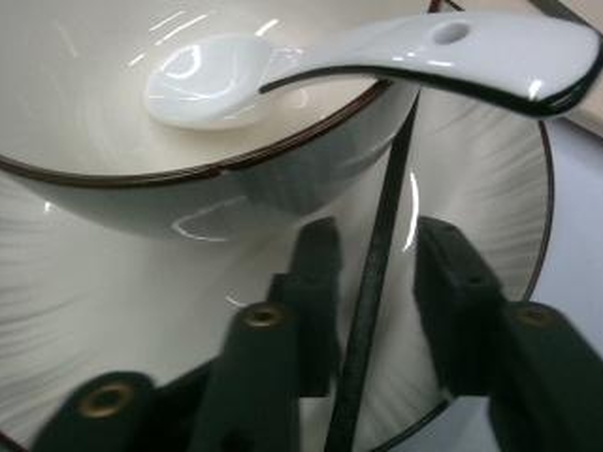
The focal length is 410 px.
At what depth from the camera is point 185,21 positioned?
136mm

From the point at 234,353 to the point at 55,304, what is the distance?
0.10m

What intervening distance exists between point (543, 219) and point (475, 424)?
60mm

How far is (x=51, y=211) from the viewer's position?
5.82 inches

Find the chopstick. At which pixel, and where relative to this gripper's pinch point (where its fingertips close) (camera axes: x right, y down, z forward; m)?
(391,170), offset (0.012, -0.026, 0.031)

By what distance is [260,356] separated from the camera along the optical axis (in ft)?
0.20

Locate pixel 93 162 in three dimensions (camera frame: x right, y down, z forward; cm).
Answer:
(-5.9, -1.8, 12.1)

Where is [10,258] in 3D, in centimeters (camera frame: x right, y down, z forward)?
(-9.1, 1.0, 13.6)

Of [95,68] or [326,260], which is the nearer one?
[326,260]

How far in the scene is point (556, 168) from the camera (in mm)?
142

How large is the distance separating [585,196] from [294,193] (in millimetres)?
116

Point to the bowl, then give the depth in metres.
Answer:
[80, 113], 0.123 metres

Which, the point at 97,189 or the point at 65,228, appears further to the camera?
the point at 65,228

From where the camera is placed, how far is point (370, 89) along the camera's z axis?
7.2cm

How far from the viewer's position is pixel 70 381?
12.2 cm

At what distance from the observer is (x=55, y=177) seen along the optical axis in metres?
0.07

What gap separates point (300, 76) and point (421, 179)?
0.228 feet

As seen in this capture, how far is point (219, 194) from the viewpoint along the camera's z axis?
7.4cm

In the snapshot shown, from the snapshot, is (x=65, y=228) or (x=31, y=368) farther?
(x=65, y=228)
